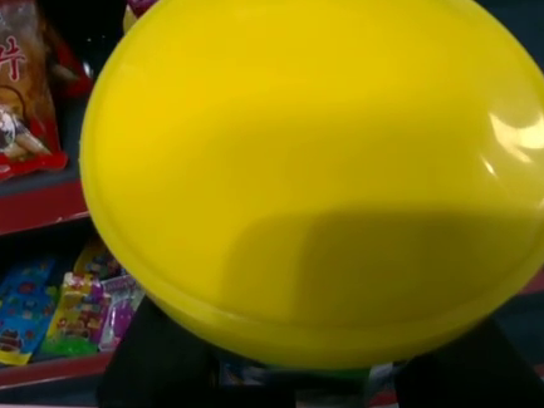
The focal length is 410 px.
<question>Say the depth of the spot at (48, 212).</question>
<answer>Around 43.2 cm.</answer>
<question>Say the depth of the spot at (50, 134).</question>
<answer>Around 44.8 cm.</answer>
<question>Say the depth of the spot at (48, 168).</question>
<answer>Around 43.7 cm.</answer>
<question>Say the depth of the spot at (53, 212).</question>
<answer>Around 43.2 cm.</answer>
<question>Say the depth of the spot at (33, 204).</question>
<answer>Around 43.0 cm.</answer>
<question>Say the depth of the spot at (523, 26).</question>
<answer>Around 45.1 cm.</answer>
